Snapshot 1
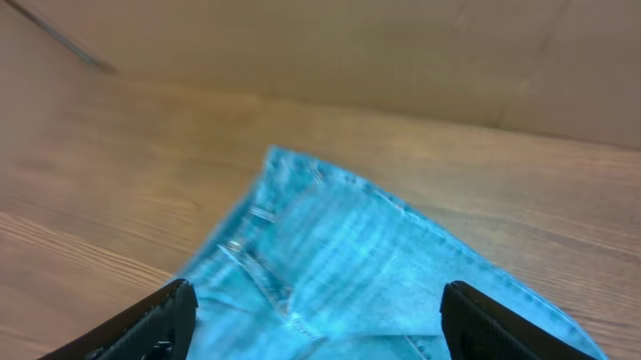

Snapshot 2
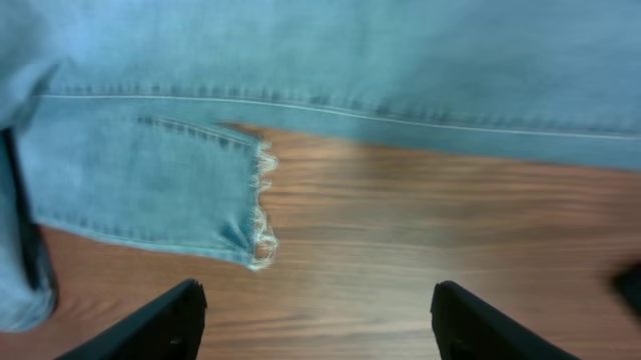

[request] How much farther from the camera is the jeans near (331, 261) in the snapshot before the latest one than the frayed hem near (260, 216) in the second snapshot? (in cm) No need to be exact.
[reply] 11 cm
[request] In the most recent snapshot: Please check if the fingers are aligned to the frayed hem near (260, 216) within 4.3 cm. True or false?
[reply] false
